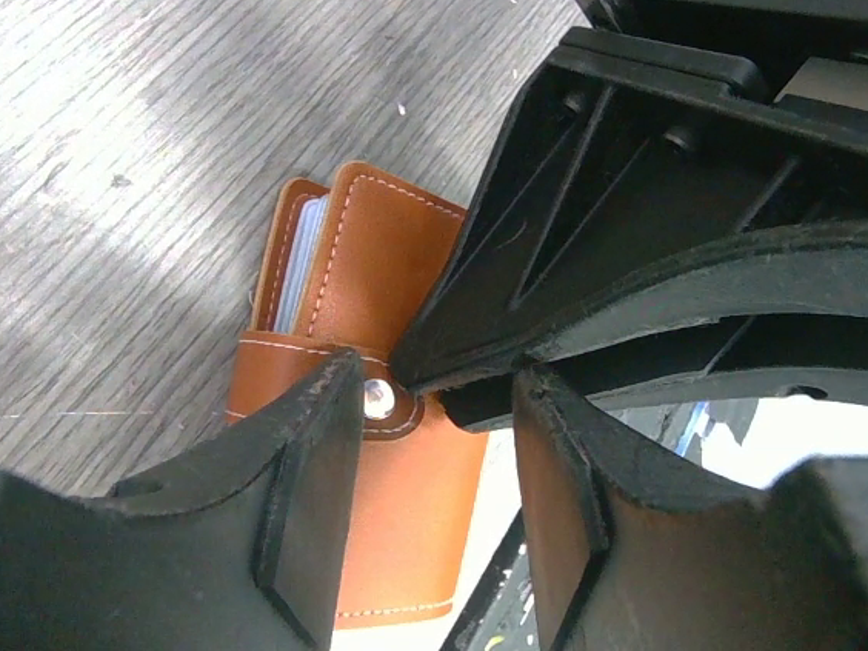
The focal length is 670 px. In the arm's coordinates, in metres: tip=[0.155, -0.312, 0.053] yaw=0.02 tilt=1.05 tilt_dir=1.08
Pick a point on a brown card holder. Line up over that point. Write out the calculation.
Brown card holder: pixel (390, 228)
Where the gripper would land: (434, 365)
Gap right in the image ≈ -0.003 m
Gap up in the image ≈ 0.032 m
Image right, in the arm's axes = (cos(yaw), sin(yaw)) = (cos(0.02), sin(0.02)) = (1.000, 0.020)
Image up, in the arm's axes = (-sin(yaw), cos(yaw)) = (-0.020, 1.000)
Move = gap right × image right + gap up × image up = -0.003 × (1.000, 0.020) + 0.032 × (-0.020, 1.000) = (-0.004, 0.032) m
Target = tip + move = (0.155, -0.312) + (-0.004, 0.032) = (0.151, -0.280) m
Distance to move = √((-0.004)² + 0.032²) = 0.032 m
Lined up before moving (within 0.02 m)? 0.032 ≥ 0.02, so no
